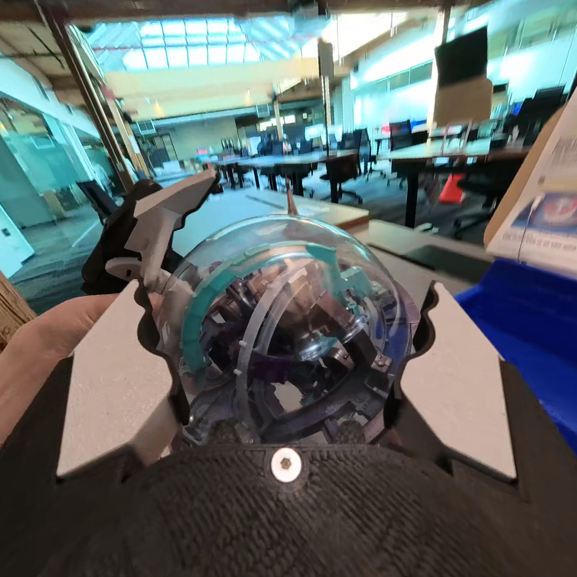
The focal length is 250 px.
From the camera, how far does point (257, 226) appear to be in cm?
14.3

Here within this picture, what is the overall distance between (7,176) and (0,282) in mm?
5268

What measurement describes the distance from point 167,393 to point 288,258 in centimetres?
8.3

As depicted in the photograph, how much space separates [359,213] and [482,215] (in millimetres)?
2110

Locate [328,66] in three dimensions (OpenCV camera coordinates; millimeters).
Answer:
(463, -2562, 2928)

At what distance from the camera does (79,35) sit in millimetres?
3921

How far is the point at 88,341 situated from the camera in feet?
0.27

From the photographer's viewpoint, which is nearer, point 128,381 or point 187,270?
point 128,381

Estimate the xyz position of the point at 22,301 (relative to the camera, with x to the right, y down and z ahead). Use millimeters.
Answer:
(-705, 35, 658)

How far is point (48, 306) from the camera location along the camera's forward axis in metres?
2.51

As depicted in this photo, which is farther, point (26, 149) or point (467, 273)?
point (26, 149)

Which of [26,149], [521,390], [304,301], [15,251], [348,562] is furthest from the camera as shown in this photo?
[26,149]

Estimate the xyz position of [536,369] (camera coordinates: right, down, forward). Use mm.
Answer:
(314, 103, 321)

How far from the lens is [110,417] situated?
6.0 cm

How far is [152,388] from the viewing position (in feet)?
0.22

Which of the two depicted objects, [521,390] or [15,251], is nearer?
[521,390]

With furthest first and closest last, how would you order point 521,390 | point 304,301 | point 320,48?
point 320,48, point 304,301, point 521,390

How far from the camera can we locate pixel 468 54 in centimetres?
139.1

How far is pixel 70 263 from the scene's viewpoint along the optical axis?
367.7 cm

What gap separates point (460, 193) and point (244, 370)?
12.990 feet

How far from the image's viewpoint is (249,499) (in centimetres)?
4.5

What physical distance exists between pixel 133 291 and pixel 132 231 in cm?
7.6

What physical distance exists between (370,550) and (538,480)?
4.0cm
